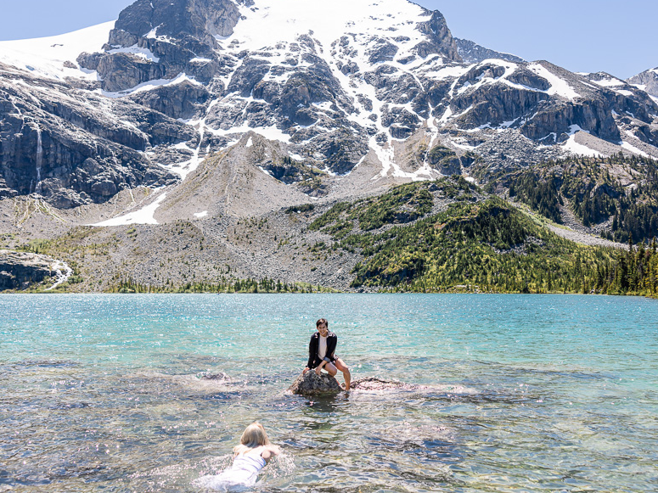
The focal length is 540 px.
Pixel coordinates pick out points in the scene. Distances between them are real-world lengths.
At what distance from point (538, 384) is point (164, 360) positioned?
22301 mm

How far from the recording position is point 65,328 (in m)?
58.1

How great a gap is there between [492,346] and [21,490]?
116ft

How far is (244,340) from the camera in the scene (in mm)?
46793

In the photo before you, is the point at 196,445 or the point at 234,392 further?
the point at 234,392

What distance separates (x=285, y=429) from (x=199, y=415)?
3.73 meters

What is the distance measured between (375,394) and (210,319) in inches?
2096

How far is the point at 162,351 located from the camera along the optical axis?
38.8m

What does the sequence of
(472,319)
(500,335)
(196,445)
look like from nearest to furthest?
(196,445) → (500,335) → (472,319)

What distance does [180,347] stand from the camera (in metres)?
41.5

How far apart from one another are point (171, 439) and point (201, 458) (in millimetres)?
2165

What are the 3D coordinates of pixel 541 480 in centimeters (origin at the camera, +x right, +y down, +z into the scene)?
(515, 572, 1329)

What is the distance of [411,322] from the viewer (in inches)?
2627

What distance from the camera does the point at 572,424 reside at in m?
18.4

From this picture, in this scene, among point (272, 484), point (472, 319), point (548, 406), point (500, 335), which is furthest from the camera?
point (472, 319)

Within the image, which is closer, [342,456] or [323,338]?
[342,456]

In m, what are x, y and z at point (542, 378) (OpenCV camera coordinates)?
(10.68, 6.65, 27.24)

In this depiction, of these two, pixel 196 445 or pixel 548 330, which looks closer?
pixel 196 445

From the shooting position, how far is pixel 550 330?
2195 inches

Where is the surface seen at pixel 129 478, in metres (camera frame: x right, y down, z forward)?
(-5.00, 5.81, 13.37)

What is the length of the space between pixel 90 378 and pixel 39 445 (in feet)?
38.2

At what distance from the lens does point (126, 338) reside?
156 feet

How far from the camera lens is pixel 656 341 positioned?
145 feet
